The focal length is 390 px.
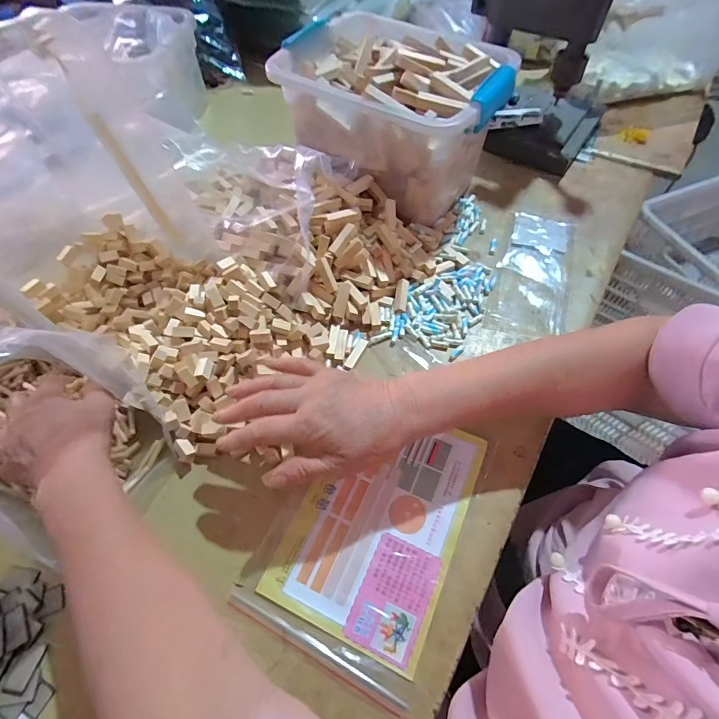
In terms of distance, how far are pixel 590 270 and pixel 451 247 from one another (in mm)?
177

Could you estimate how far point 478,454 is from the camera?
0.383 metres

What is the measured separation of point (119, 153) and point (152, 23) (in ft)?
1.330

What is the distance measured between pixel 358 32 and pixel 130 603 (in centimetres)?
67.4

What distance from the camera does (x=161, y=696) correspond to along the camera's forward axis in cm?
19.9

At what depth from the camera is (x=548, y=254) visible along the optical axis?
0.519 meters

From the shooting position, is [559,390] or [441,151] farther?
[441,151]

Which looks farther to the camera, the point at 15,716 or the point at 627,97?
the point at 627,97

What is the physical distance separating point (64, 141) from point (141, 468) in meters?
0.412

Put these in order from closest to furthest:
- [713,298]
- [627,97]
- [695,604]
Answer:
[695,604], [627,97], [713,298]

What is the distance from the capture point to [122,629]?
0.221 metres

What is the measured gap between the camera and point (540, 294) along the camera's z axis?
482mm

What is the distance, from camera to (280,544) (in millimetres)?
349

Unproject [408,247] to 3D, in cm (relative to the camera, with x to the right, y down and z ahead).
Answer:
(6.1, -13.9, 49.6)

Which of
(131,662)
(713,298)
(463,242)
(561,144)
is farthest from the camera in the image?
(713,298)

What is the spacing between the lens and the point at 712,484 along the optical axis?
24.2 cm

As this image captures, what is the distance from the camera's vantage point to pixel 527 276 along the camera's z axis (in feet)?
1.639

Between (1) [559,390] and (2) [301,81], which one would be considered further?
(2) [301,81]

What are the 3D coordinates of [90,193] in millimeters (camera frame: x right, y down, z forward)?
(-360, -221, 533)

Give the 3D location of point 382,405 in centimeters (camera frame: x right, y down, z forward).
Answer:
(1.8, 3.6, 31.0)

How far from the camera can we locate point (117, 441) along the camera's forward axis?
0.383m

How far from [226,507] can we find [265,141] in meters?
0.648

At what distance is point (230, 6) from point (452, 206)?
0.633 m
